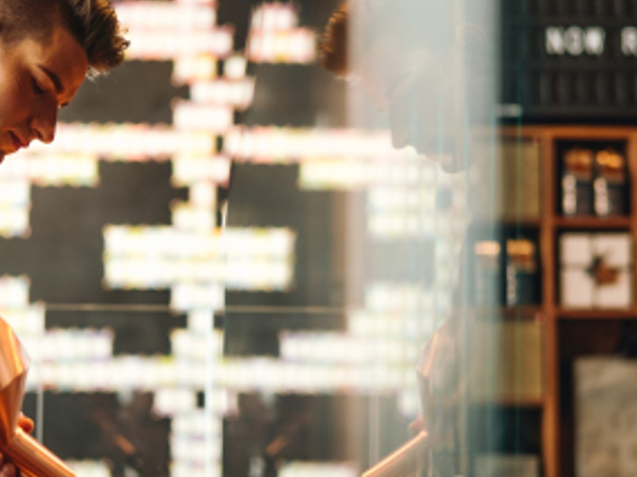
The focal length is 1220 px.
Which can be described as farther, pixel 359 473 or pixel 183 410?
pixel 183 410

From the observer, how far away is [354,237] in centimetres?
74

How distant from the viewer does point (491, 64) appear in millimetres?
426

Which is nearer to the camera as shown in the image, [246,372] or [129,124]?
[246,372]

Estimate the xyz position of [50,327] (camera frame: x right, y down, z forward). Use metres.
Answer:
(-0.74, 0.25, 3.43)

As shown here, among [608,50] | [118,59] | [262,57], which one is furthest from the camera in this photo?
[608,50]

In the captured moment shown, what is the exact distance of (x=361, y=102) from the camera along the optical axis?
0.69 meters

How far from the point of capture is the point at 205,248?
149 inches

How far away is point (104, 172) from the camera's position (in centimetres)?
380

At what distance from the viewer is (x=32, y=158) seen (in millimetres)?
3778

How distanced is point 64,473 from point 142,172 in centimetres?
278

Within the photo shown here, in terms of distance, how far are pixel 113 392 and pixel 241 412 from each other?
239cm

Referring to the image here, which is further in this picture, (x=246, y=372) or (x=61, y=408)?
(x=61, y=408)

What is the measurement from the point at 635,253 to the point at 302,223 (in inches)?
98.2

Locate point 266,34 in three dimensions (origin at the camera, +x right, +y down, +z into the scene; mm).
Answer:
(-46, -180, 1074)

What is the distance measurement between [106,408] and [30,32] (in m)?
2.41

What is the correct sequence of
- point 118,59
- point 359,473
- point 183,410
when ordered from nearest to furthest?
point 359,473
point 118,59
point 183,410

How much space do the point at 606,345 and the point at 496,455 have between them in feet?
10.2

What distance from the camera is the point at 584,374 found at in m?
3.27

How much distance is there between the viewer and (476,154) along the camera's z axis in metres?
0.44

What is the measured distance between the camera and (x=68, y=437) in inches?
136

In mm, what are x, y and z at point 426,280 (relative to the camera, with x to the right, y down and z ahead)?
(48, 18, 539)

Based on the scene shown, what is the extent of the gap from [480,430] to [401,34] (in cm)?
24
